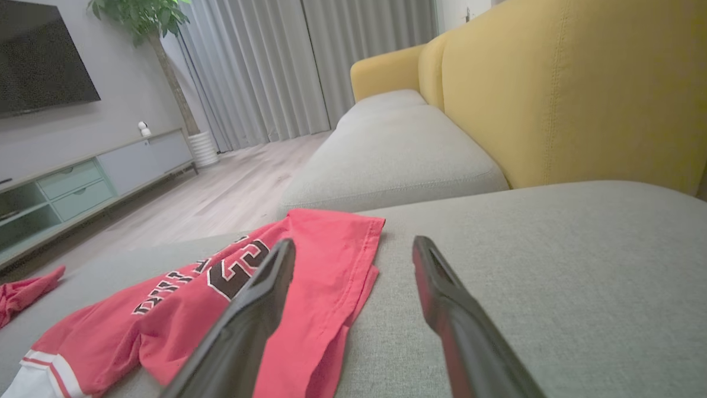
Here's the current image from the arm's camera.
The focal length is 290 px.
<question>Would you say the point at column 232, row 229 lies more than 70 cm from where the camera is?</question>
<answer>Yes</answer>
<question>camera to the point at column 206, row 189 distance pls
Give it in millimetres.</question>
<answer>2441 mm or so.</answer>
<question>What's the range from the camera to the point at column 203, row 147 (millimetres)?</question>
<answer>Around 3341 mm.</answer>
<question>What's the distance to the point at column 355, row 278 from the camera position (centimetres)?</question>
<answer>Maybe 28.9 cm.</answer>
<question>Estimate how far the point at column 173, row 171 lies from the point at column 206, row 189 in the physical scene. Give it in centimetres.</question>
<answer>61.8 cm</answer>
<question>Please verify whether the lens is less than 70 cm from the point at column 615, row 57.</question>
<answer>Yes</answer>
